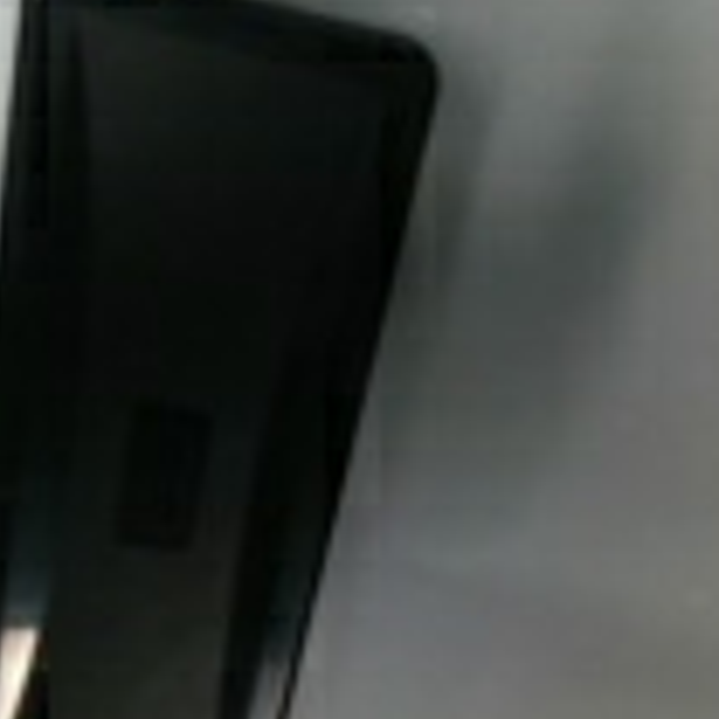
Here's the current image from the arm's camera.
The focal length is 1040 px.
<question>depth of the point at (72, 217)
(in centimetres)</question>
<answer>13.1 centimetres</answer>
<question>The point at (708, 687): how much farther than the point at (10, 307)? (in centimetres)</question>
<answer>7.5 centimetres</answer>
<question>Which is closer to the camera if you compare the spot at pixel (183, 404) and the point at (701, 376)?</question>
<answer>the spot at pixel (183, 404)</answer>
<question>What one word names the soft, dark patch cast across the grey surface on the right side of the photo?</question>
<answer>Shadow</answer>
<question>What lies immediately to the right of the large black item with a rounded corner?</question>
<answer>A plain grey surface lies immediately to the right of the black item.</answer>
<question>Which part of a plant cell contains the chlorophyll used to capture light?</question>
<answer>The chloroplast contains the chlorophyll that captures light in a plant cell.</answer>
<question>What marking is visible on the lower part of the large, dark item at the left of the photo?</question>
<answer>A darker rectangle</answer>
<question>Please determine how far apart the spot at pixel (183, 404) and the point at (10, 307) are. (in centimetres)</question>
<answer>2.5 centimetres</answer>
